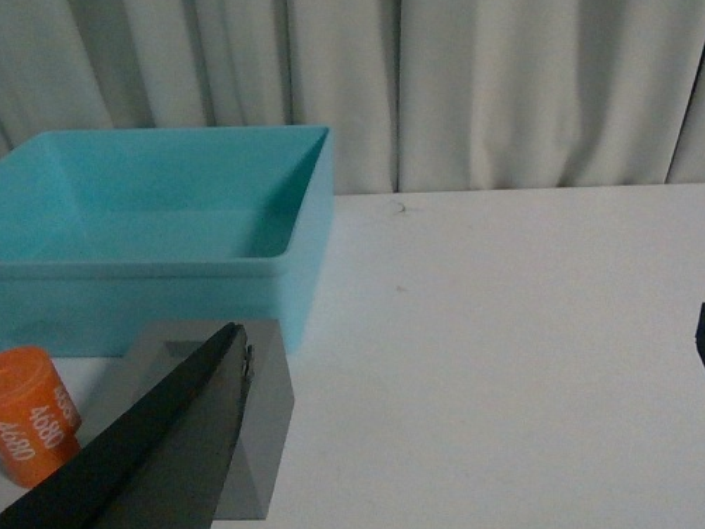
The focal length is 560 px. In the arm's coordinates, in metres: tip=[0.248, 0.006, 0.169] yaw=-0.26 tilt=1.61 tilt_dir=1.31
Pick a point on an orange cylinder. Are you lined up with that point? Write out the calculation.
Orange cylinder: at (14, 396)
Going straight down, the gripper lands: below the picture
Offset right in the picture ≈ -0.237 m
Offset up in the picture ≈ 0.150 m
Picture right, in the arm's axes = (cos(yaw), sin(yaw)) = (cos(-0.26), sin(-0.26)) = (0.966, -0.257)
Picture up, in the arm's axes = (-sin(yaw), cos(yaw)) = (0.257, 0.966)
Move = offset right × picture right + offset up × picture up = -0.237 × (0.966, -0.257) + 0.150 × (0.257, 0.966) = (-0.190, 0.206) m
New position = tip + move = (0.248, 0.006) + (-0.190, 0.206) = (0.058, 0.212) m
Distance to move = √((-0.190)² + 0.206²) = 0.280 m
Lined up (within 0.02 m)? 0.280 ≥ 0.02, so no
